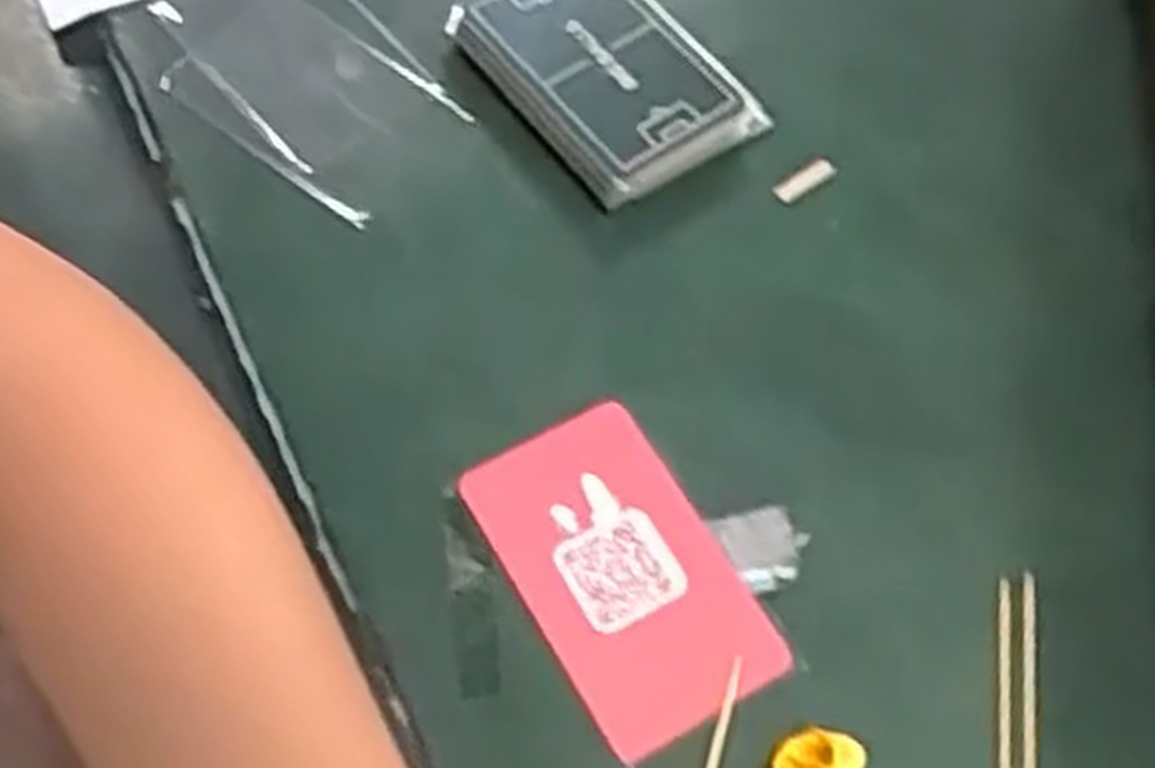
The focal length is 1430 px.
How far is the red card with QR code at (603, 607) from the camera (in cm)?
38.2
